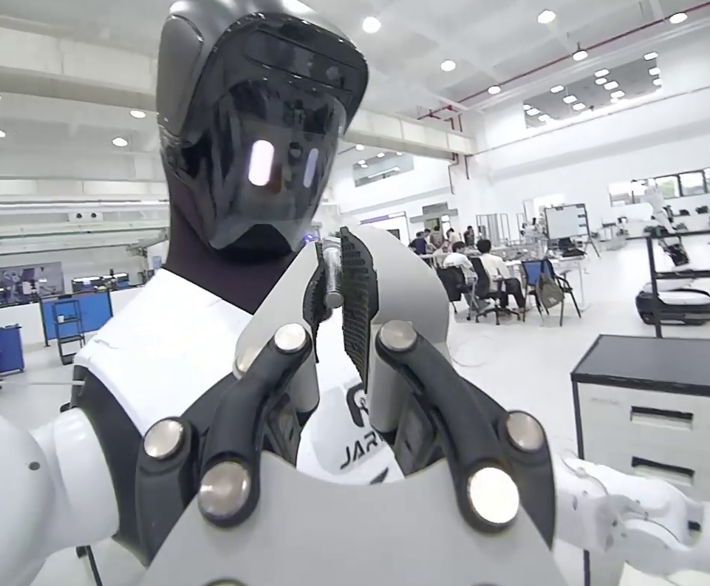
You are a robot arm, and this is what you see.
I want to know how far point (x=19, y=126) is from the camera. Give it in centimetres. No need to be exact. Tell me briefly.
Point (x=19, y=126) appears at a camera distance of 453 centimetres.

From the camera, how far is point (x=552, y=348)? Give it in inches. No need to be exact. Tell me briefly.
In camera coordinates, point (x=552, y=348) has a depth of 143 inches.

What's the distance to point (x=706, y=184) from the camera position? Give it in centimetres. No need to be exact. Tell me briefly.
The depth of point (x=706, y=184) is 491 centimetres.

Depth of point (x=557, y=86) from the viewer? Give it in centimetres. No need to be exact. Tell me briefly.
In this image, the depth of point (x=557, y=86) is roughly 600 centimetres.

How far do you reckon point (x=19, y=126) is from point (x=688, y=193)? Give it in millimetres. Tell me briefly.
As the crow flies, point (x=19, y=126) to point (x=688, y=193) is 10028 millimetres.

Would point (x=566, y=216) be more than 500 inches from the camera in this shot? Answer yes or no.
No

